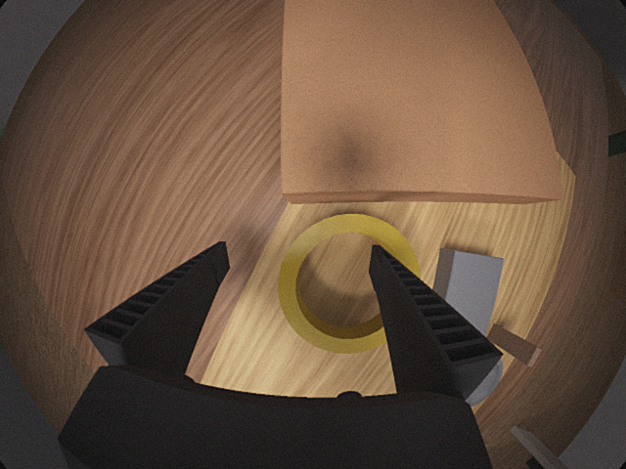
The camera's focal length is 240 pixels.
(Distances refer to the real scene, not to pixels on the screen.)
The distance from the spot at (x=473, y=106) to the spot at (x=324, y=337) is 19.3 centimetres.
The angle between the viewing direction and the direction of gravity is 2 degrees.
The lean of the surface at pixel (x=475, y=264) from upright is 90 degrees.
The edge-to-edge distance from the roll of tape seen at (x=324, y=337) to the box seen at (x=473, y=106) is 1.0 centimetres.
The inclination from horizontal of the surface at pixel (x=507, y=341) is 90 degrees.
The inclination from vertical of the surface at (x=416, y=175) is 90 degrees.
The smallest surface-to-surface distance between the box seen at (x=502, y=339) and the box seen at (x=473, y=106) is 11.6 centimetres.
